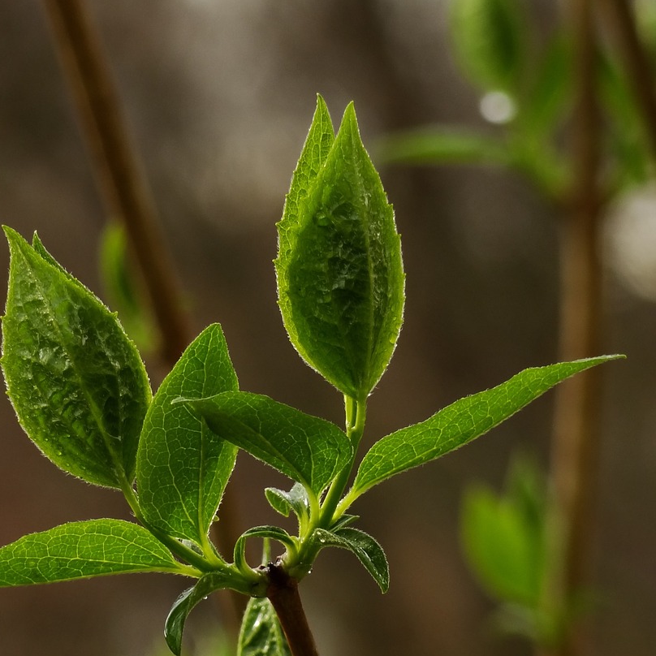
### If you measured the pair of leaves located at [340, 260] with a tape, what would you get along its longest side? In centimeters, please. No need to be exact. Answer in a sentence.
At full length, the pair of leaves located at [340, 260] measures close to 3 centimeters.

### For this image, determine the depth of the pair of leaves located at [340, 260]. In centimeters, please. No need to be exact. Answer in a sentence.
The distance from the camera to the pair of leaves located at [340, 260] comes out to 17 centimeters.

